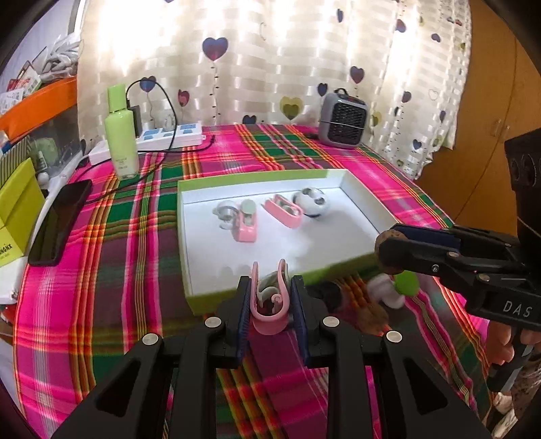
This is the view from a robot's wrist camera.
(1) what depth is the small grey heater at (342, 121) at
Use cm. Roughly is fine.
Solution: 41 cm
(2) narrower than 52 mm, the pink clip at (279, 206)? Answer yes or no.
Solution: Yes
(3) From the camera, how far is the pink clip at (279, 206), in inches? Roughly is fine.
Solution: 9 in
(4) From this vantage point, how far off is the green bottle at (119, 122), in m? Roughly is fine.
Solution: 0.21 m
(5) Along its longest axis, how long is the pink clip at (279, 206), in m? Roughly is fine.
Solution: 0.05 m
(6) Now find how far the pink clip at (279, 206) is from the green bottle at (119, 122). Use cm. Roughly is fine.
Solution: 26 cm
